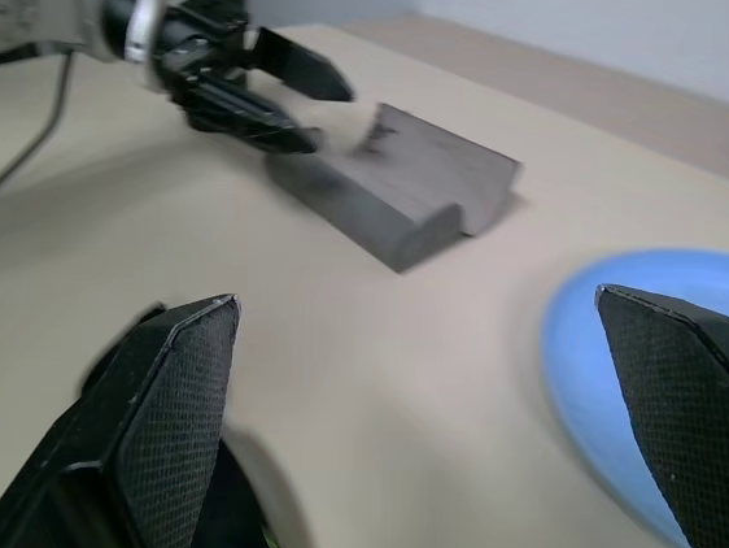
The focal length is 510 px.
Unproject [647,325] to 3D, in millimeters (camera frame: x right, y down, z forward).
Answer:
(47, 8, 83)

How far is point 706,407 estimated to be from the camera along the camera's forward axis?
68 millimetres

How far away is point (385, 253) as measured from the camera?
0.300m

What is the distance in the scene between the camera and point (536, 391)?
9.17 inches

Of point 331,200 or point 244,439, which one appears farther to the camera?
point 331,200

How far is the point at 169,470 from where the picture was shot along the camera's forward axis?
0.220ft

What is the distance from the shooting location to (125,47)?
0.311 metres

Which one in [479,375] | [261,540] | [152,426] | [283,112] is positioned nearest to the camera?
[152,426]

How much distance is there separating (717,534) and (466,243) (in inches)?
10.64

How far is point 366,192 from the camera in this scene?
1.039 ft

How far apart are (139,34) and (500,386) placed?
0.906 ft

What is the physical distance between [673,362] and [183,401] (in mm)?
73

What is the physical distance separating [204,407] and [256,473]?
0.131 metres

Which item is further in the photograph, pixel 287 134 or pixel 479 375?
pixel 287 134

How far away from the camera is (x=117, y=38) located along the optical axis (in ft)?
1.020

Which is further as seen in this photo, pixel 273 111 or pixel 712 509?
pixel 273 111

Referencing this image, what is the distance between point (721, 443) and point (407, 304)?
0.218 metres

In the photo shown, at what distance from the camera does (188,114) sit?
31.4 cm

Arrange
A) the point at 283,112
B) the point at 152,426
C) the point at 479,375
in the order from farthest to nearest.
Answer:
1. the point at 283,112
2. the point at 479,375
3. the point at 152,426

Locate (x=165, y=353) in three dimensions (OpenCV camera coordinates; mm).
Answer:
(-27, 11, 70)

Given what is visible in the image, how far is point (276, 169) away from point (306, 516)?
0.803 ft

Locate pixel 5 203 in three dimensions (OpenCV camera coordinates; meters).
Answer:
(-0.244, -0.048, 0.343)

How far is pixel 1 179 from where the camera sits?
1.199 ft
